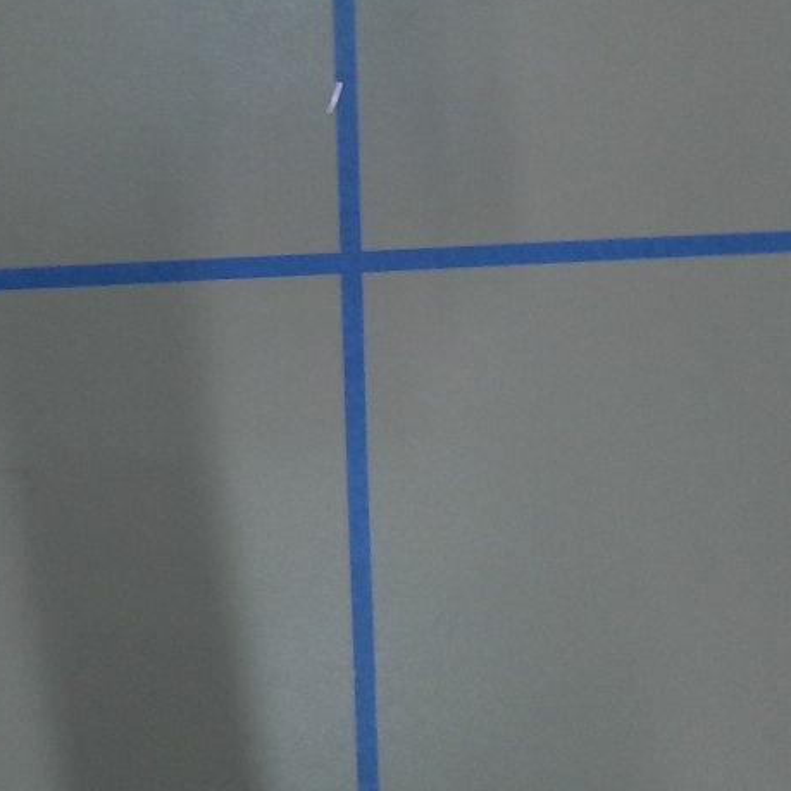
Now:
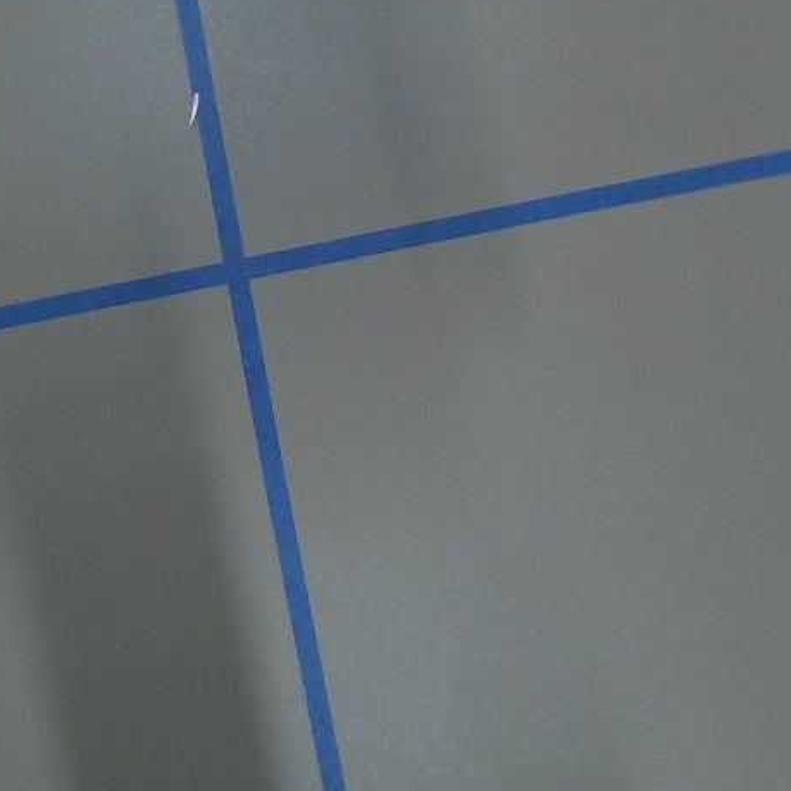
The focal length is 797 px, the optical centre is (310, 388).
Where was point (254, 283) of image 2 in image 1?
[365, 277]
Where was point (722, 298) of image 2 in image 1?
out of view
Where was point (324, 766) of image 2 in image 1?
[363, 744]
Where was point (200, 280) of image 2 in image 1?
[313, 266]
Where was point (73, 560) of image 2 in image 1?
[149, 520]
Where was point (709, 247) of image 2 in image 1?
out of view
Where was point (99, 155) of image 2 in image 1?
[230, 127]
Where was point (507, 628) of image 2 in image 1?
[555, 638]
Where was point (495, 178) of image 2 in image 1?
[613, 210]
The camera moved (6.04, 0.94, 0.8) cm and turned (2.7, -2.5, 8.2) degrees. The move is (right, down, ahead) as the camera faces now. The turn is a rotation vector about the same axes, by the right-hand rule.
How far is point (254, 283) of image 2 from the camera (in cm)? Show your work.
Same point in image 1: (365, 277)
Lens distortion: small
Corrected for the turn = (365, 277) rotated by (-2.7, 2.5, -8.2) degrees = (386, 305)
Disparity in x = 386 − 254 = 132 px
Pixels from centre = 386 − 310 = 76 px
Depth = (focal length × move right − pixels from centre × move ahead) ÷ disparity = (797 × 6.04 − 76 × 0.8) ÷ 132 = (4813.88 − 60.8) ÷ 132 = 4753.08 ÷ 132 = 36.0 cm
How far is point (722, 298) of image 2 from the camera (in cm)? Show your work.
Same point in image 1: out of view, so can't triangulate
Depth by eye ≈ 35.1 cm
